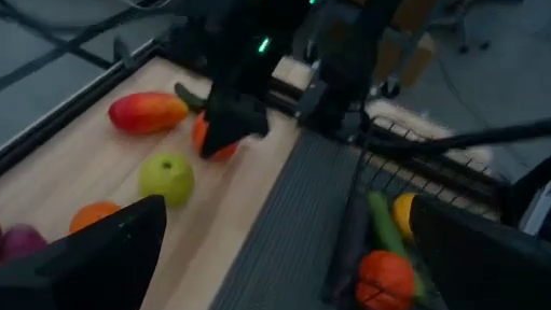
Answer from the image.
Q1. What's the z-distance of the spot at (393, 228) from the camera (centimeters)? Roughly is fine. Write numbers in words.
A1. Fifty-two centimetres.

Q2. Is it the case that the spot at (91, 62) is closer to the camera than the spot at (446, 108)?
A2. Yes.

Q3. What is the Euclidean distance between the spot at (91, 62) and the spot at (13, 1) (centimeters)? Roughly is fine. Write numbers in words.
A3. Seventy-four centimetres.

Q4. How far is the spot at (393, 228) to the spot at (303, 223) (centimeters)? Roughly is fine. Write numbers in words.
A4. Thirteen centimetres.

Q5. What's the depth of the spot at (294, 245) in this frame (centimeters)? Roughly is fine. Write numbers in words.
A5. Forty-nine centimetres.

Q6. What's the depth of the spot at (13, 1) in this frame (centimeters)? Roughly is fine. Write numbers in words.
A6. Two hundred five centimetres.

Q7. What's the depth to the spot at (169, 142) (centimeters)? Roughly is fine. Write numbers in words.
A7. Fifty-five centimetres.

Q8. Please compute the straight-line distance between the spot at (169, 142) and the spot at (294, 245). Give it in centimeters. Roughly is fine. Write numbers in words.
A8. Twenty-five centimetres.

